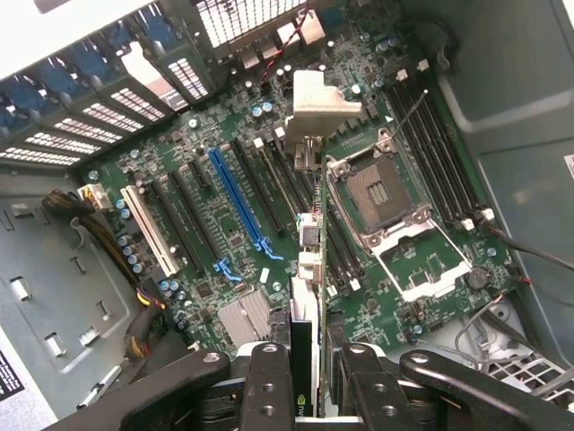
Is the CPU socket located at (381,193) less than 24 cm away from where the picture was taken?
No.
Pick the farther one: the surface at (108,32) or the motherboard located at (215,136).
The farther one is the motherboard located at (215,136).
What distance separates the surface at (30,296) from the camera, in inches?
Depth: 8.1 in.
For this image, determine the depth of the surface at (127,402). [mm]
The surface at (127,402) sits about 81 mm away.
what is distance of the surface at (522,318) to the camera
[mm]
I'd say 354 mm.
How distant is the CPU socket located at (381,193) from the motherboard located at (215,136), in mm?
It's about 158 mm.
